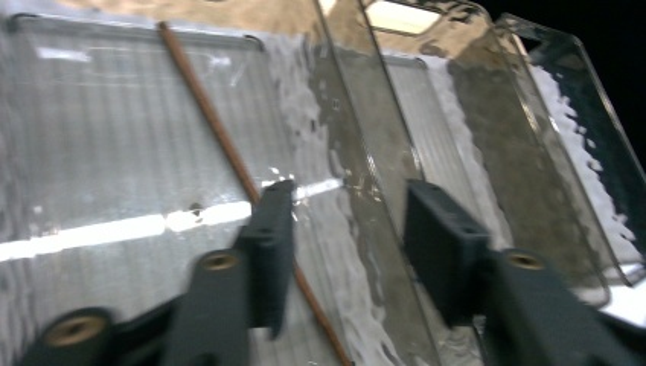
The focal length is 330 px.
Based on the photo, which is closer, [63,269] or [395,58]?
[63,269]

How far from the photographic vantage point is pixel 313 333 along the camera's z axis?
202 millimetres

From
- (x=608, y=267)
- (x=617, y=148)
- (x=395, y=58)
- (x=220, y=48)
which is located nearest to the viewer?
(x=220, y=48)

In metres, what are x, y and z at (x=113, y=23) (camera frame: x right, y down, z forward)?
(-0.130, -0.099, 0.205)

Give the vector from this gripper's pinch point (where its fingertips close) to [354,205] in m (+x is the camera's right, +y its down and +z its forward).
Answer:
(0.008, 0.006, 0.073)

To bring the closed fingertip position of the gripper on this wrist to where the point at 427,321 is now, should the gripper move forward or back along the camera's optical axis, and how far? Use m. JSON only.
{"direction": "forward", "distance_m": 0.040}

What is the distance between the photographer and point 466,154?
327 millimetres

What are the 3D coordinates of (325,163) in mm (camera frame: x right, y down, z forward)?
(3, -11, 204)

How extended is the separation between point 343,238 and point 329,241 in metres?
0.016

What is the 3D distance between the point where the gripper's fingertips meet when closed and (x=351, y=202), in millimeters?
76

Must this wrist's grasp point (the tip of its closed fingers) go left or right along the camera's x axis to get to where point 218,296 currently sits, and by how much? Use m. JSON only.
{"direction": "left", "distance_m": 0.029}

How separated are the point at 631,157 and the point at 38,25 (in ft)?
1.736

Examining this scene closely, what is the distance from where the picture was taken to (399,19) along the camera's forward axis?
0.285 meters

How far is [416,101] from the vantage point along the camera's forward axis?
0.328 m

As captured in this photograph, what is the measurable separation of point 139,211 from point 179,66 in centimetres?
10.0

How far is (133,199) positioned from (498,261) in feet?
0.583

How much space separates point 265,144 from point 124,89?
0.091m

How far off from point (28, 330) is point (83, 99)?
0.117m

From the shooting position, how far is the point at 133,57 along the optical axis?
204mm

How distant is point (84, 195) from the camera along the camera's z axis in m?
0.168

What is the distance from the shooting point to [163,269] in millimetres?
175

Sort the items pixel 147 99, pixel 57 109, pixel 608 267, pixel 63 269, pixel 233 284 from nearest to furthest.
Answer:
pixel 233 284, pixel 63 269, pixel 57 109, pixel 147 99, pixel 608 267

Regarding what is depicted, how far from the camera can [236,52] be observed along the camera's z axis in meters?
0.242

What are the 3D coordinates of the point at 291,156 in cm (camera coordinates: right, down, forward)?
(-2.1, -1.8, 23.5)

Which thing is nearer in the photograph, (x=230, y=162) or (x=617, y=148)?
(x=230, y=162)

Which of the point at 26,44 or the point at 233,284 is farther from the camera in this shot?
the point at 26,44

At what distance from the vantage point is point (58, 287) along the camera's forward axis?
5.97 inches
